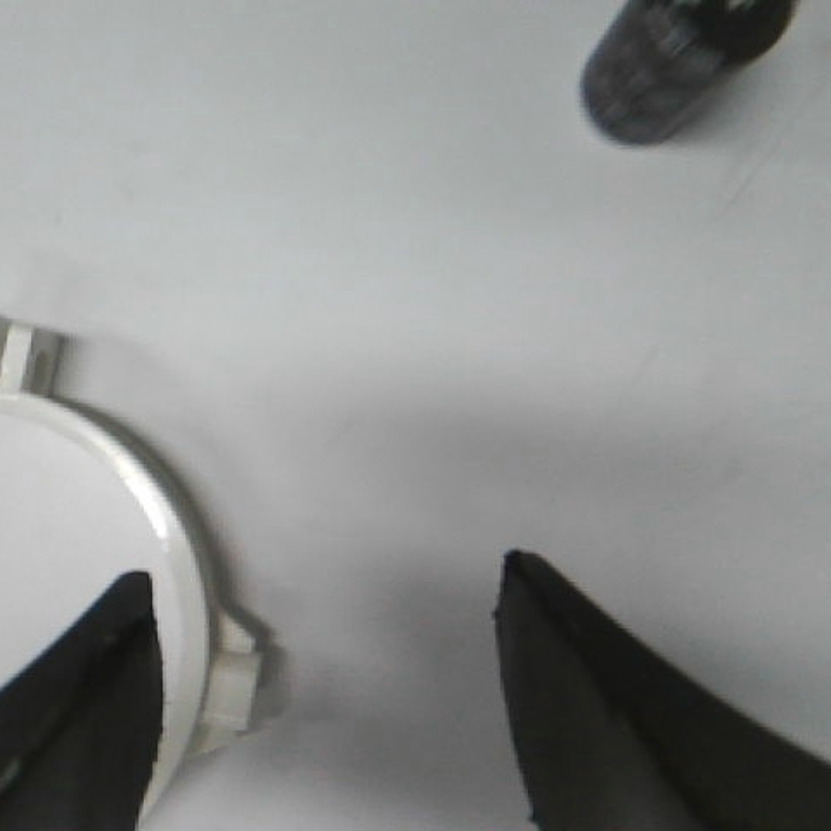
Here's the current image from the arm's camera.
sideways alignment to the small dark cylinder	0.067 m right
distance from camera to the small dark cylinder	0.175 m
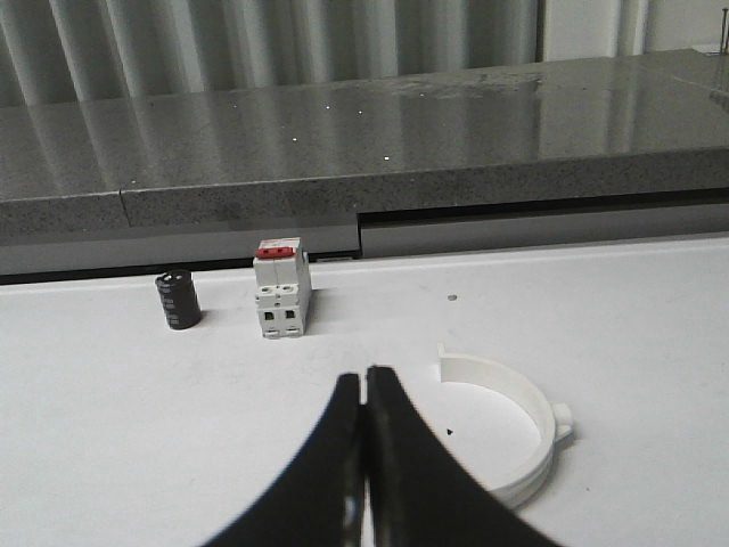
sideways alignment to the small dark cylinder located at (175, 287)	0.164 m left
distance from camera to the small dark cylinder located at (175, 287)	0.481 m
